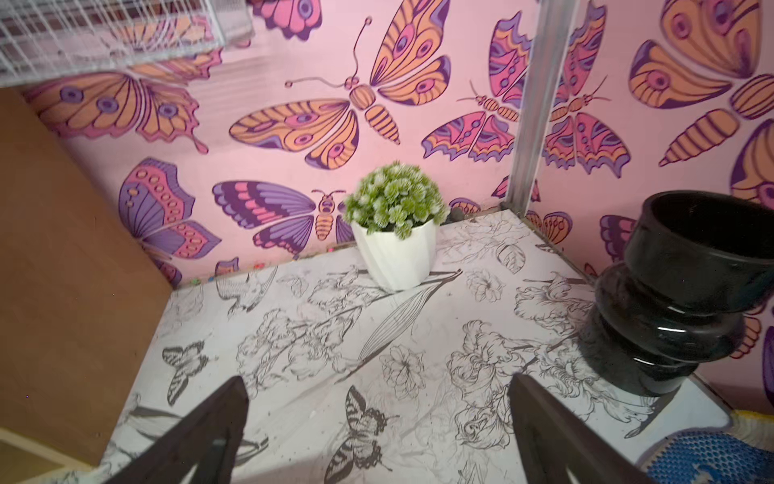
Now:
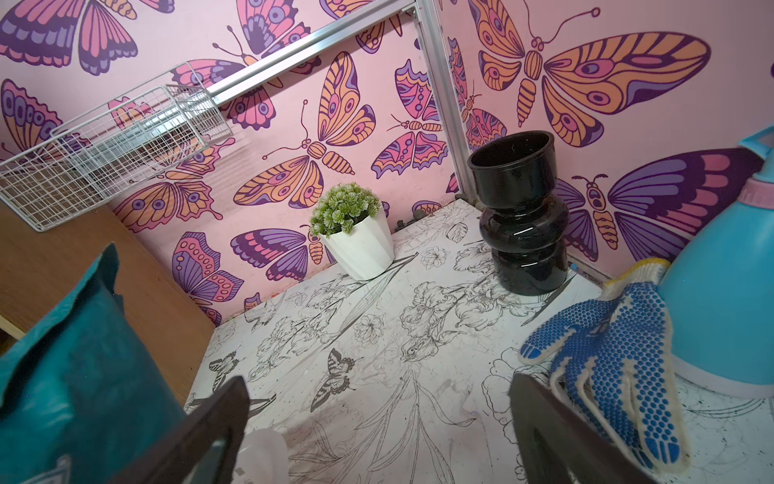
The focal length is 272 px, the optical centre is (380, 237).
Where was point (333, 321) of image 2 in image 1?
[349, 339]
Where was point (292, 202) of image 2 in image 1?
[310, 157]
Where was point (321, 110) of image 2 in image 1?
[385, 42]
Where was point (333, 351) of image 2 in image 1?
[352, 390]
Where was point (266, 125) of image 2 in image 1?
[303, 36]
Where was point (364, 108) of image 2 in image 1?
[441, 59]
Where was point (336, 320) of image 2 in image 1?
[354, 339]
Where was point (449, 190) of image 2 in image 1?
[495, 194]
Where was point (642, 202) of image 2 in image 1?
out of view
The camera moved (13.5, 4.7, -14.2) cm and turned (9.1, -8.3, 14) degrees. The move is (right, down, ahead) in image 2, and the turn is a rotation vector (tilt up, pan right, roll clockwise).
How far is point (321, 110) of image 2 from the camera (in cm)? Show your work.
Match in image 1: (385, 42)
Lens distortion: small, but non-square pixels can throw off triangulation
Depth by eye ≈ 56.7 cm
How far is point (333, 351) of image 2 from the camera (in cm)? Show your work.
Match in image 1: (352, 390)
Lens distortion: small, but non-square pixels can throw off triangulation
Depth by eye ≈ 43.5 cm
